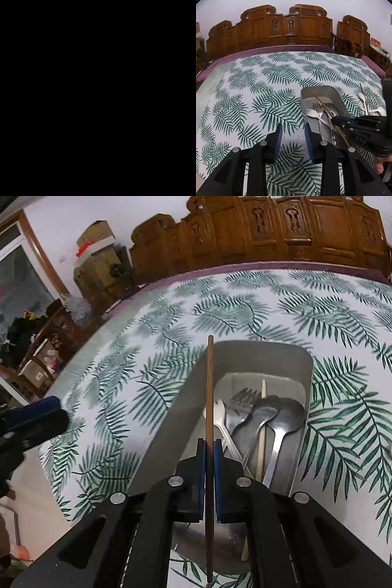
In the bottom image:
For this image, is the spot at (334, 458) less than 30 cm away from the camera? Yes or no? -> yes
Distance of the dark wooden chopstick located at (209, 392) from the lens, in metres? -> It's roughly 0.144 m from the lens.
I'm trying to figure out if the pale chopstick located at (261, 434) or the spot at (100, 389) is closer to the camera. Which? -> The nearer one is the pale chopstick located at (261, 434).
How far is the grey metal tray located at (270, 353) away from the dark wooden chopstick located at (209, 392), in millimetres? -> Roughly 99 mm.
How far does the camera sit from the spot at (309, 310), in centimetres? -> Depth: 28.0 cm.
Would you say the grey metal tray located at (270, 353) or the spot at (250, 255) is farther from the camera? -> The spot at (250, 255) sits farther back.
